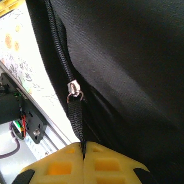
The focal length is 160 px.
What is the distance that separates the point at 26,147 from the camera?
0.391m

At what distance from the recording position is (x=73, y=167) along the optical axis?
6.7 cm

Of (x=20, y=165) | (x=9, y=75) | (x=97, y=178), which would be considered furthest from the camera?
(x=20, y=165)

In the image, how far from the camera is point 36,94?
319 millimetres

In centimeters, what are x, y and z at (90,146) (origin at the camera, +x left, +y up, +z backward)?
(0.1, -2.9, -8.4)

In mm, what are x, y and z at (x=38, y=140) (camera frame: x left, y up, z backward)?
(114, -102, -331)

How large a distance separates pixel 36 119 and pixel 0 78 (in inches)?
6.98

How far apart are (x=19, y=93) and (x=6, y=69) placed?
0.092 metres

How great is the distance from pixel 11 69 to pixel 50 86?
15.4 centimetres

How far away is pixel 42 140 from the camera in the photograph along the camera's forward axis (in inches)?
13.25

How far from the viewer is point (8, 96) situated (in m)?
0.333

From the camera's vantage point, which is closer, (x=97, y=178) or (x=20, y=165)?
(x=97, y=178)

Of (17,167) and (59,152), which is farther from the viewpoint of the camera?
(17,167)

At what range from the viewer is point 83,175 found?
6.1 cm

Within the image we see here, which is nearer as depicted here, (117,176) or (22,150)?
(117,176)

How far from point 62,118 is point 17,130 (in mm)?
188

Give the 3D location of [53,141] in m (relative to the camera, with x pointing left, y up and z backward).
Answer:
(0.075, -0.098, -0.309)

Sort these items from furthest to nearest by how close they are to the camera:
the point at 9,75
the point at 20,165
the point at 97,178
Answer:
the point at 20,165, the point at 9,75, the point at 97,178

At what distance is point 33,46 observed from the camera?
0.970 feet

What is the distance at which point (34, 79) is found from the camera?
314mm

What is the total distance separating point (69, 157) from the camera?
0.241 ft

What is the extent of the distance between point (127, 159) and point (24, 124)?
329mm

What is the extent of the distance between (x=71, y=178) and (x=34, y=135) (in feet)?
0.998
